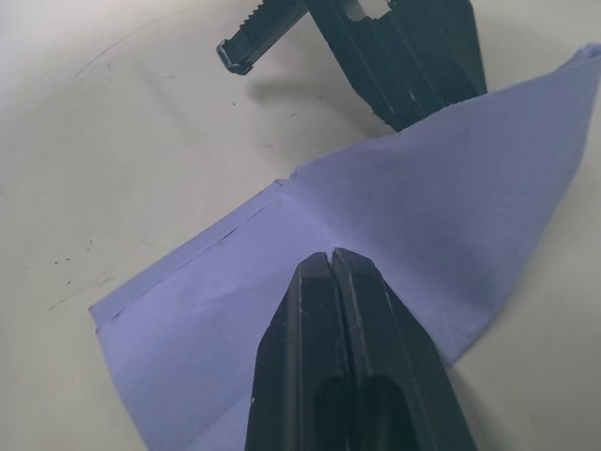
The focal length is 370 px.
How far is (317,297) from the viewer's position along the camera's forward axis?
7.2cm

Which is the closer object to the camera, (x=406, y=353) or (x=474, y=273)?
(x=406, y=353)

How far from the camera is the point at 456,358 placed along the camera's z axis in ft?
0.273

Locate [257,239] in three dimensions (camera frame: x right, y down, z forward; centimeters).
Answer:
(-1.3, 0.5, 11.3)

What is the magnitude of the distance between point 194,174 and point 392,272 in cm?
8.1

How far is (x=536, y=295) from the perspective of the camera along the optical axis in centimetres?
8.7

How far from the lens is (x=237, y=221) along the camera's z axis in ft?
0.388

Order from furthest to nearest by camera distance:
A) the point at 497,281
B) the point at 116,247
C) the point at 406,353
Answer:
the point at 116,247 → the point at 497,281 → the point at 406,353

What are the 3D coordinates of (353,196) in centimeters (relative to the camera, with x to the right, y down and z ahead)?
(1.6, -0.8, 11.0)

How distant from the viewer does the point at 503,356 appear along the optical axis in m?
0.083

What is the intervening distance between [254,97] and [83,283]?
0.094 m

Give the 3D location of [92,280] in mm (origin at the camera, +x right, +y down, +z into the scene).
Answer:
(-67, 18, 116)

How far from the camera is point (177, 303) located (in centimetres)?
10.2

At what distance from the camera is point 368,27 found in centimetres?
9.5

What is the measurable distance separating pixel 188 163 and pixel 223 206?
0.029m

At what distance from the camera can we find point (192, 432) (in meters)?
0.084

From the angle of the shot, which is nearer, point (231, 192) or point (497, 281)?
point (497, 281)

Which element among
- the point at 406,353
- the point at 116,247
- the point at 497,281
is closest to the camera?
the point at 406,353

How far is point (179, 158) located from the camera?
0.465 feet

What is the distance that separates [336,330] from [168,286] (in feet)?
0.199

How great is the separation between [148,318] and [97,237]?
0.044 meters

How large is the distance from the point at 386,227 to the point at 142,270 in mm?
76

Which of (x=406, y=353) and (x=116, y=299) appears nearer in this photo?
(x=406, y=353)
